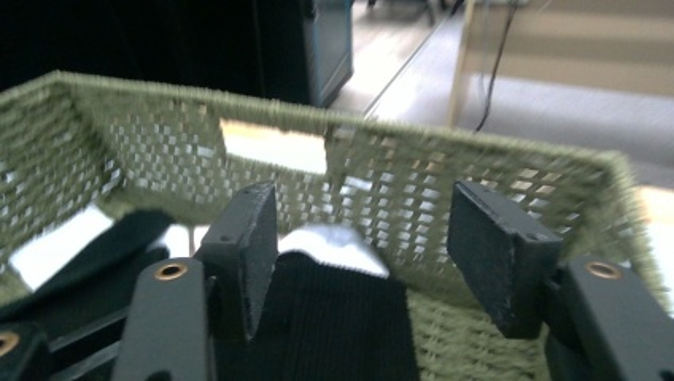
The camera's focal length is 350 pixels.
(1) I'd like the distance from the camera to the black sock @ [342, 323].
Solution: 7.3 in
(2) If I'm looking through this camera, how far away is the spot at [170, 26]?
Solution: 51.4 in
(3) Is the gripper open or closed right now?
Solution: It is open.
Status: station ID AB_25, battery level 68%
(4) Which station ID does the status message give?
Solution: The station ID is AB_25.
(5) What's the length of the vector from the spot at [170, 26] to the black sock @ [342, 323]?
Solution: 57.7 in
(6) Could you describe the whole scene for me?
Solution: The view looks into a green woven basket with a cut-out handle, with black ribbed fabric and some white items inside. Two dark gripper fingers with brass-coloured fasteners are in the foreground. Behind the basket are a blurry floor, a dark piece of furniture or equipment and a hanging dark cable.
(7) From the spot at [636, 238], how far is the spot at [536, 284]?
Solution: 3.2 in
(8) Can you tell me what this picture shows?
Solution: A gripper's two dark fingers reach into a green woven basket holding black and white items that look like fabric.
